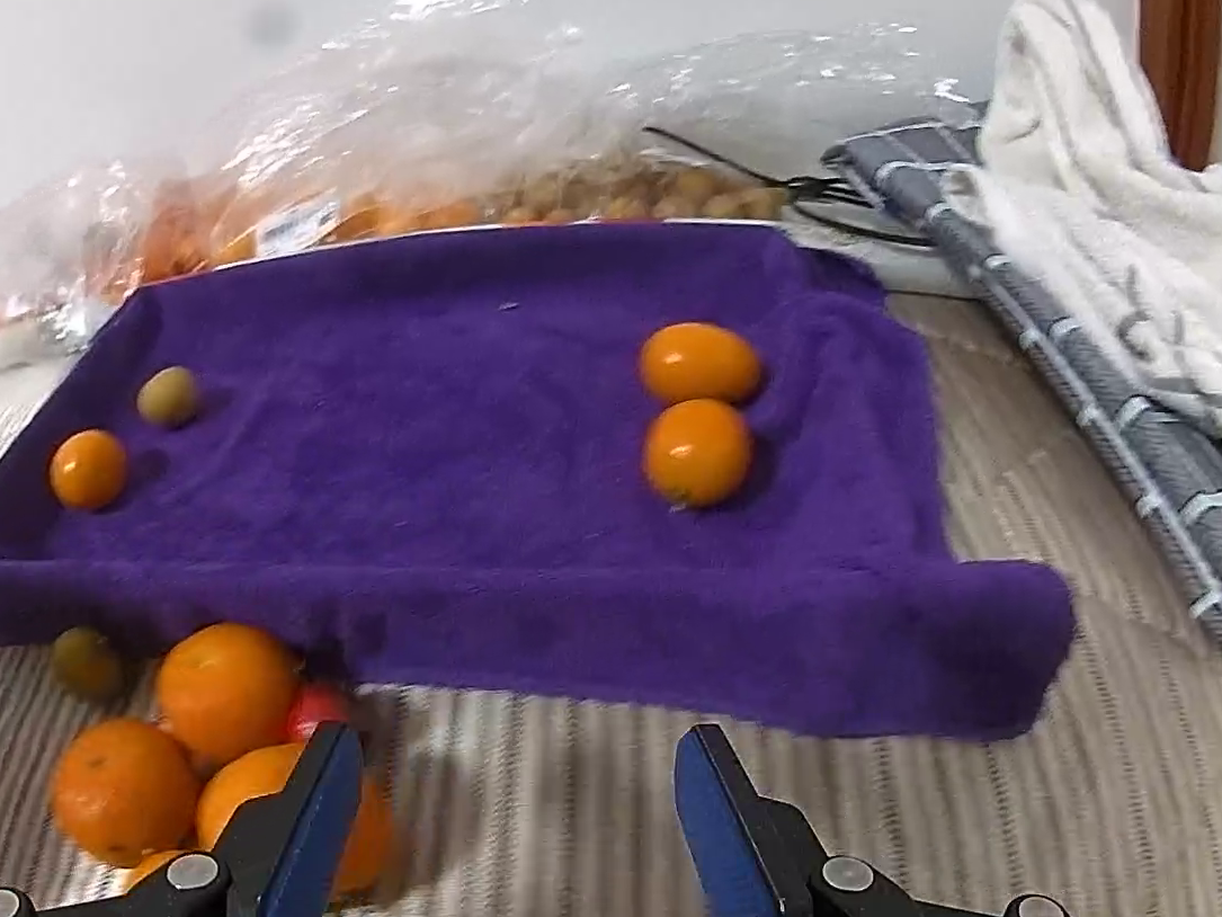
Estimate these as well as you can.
Suppose the round orange at <123, 782> is centered in the frame; which way should the camera turn to center the small orange fruit at <699, 447> instead, right or left?
right
If a strip of tape covers one side edge of the picture far enough to hide the small orange fruit at <699, 447> but not the round orange at <123, 782>, which edge is it on: right or left?
right
Cropping away the upper part of the picture bit by bit, which of the round orange at <123, 782> or the small orange fruit at <699, 447> is the last to remain?
the round orange
